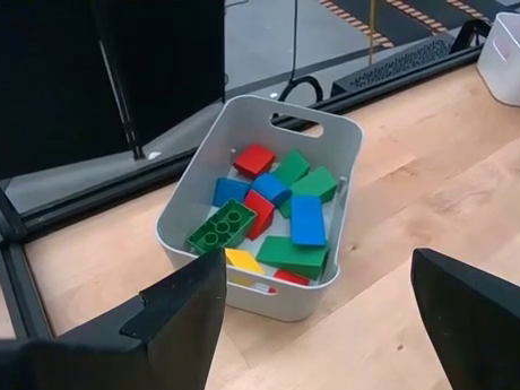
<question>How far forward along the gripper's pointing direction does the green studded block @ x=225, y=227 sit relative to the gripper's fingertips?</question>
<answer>about 22.5 cm</answer>
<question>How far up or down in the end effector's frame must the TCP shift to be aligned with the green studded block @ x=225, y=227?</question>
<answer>down 8.2 cm</answer>
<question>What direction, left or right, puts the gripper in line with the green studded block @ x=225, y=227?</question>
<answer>left</answer>
